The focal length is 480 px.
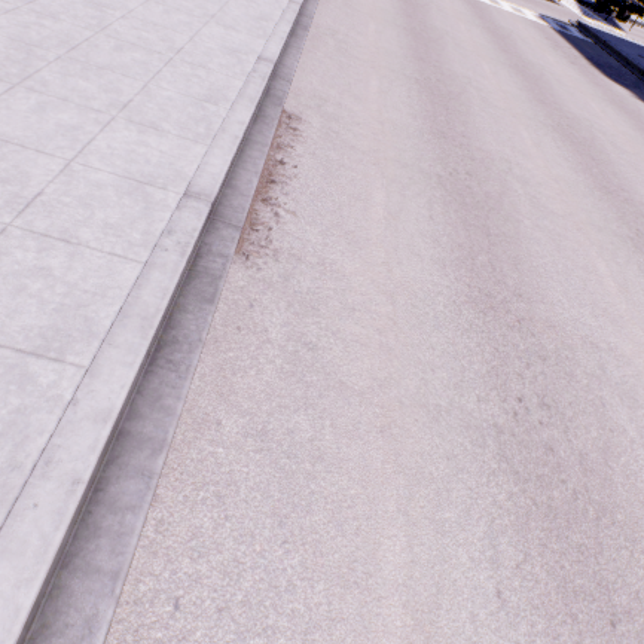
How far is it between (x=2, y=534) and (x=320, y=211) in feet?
16.1

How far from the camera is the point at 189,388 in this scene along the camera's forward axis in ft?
12.8

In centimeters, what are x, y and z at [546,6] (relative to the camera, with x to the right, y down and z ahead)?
(1467, -2081, 3129)

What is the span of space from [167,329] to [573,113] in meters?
14.4

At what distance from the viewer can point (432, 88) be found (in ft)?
38.0

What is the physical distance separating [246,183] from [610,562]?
542cm

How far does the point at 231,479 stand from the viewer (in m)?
3.53

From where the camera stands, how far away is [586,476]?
4.69m

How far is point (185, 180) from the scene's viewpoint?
5.39m

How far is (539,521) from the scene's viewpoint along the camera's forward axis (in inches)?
165

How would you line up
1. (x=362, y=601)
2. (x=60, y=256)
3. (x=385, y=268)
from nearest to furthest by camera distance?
(x=362, y=601), (x=60, y=256), (x=385, y=268)

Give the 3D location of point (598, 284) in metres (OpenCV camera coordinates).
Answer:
(4.09, -0.58, 7.34)

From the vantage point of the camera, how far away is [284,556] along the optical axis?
10.9 feet

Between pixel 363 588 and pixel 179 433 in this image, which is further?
pixel 179 433

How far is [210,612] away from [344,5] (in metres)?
17.0

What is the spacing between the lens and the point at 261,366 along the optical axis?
4306 millimetres

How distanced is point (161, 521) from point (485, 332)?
13.4 feet

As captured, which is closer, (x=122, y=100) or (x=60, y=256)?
(x=60, y=256)

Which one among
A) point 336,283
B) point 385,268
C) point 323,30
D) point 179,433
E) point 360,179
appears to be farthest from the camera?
point 323,30

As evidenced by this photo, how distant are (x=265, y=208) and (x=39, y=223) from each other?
264 cm

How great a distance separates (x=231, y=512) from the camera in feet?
11.1

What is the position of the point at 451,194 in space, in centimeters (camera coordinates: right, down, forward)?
(211, -213, 791)

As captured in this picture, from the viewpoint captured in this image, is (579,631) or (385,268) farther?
(385,268)
